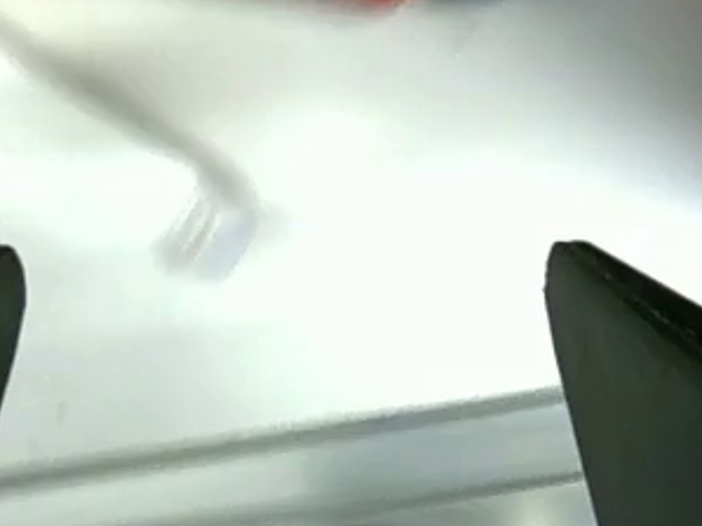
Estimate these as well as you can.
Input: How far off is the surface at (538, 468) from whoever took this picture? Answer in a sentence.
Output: The camera depth at the surface at (538, 468) is 31.2 cm.
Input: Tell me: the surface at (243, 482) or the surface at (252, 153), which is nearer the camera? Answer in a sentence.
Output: Of the two, the surface at (243, 482) and the surface at (252, 153), the one nearest the camera is the surface at (252, 153).
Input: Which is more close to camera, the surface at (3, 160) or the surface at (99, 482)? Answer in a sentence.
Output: Of the surface at (3, 160) and the surface at (99, 482), the camera is closer to the surface at (3, 160).
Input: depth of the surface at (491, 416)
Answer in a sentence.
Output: The distance from the camera to the surface at (491, 416) is 30.8 cm.
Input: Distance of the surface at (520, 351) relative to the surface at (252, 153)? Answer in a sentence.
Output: As the crow flies, the surface at (252, 153) to the surface at (520, 351) is 10.4 cm.
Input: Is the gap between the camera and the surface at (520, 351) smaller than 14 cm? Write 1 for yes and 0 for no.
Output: 0
